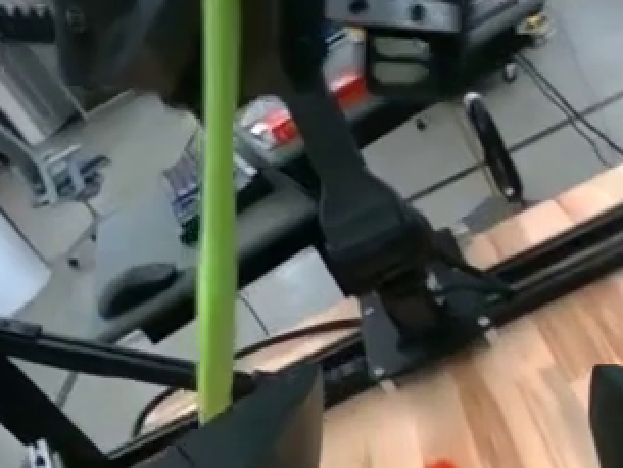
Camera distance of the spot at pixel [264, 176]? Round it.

105 centimetres

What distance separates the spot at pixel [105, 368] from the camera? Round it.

61 centimetres

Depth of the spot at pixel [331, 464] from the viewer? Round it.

56 centimetres

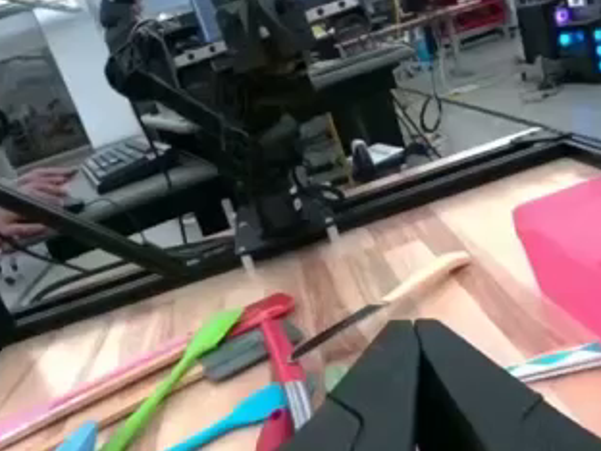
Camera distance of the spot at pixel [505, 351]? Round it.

42 centimetres

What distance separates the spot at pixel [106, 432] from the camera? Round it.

50 centimetres

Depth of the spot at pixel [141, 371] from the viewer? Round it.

56 centimetres

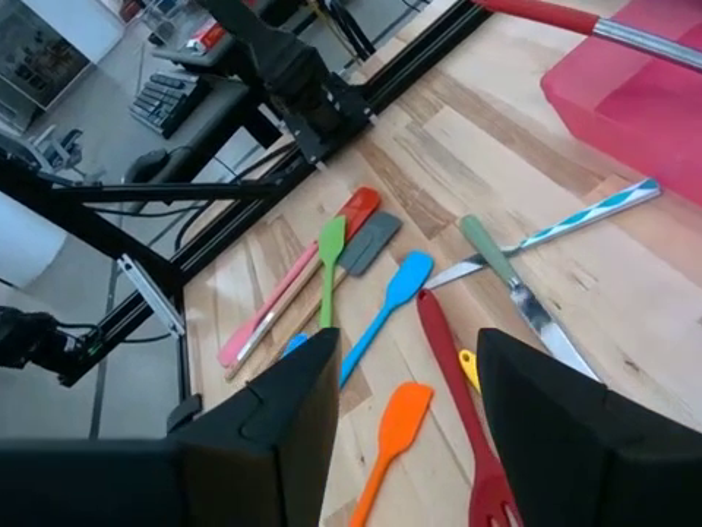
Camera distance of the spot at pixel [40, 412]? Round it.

286 centimetres

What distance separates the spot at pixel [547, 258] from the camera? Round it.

42 centimetres

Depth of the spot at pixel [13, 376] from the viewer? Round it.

339 centimetres

